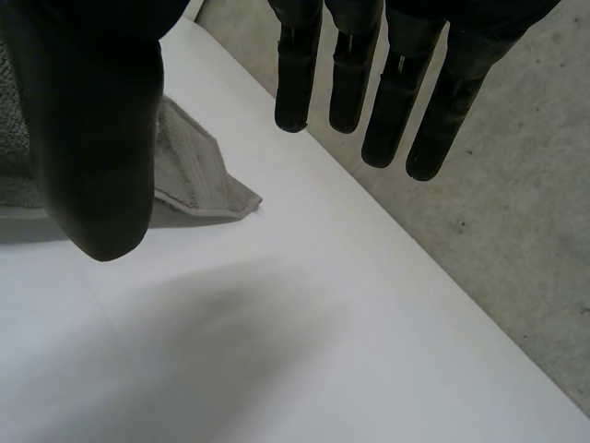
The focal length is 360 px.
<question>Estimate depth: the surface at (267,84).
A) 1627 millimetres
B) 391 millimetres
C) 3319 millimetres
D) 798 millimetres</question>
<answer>D)</answer>
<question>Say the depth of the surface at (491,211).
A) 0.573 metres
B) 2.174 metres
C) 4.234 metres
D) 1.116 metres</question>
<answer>A)</answer>
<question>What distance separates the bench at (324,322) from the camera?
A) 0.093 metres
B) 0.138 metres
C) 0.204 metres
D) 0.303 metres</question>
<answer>D)</answer>
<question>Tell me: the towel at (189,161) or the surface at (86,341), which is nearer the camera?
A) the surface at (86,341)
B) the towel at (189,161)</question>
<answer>A)</answer>
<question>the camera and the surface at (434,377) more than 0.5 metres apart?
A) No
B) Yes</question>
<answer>A)</answer>
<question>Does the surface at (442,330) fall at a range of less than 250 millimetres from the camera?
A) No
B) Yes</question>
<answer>A)</answer>
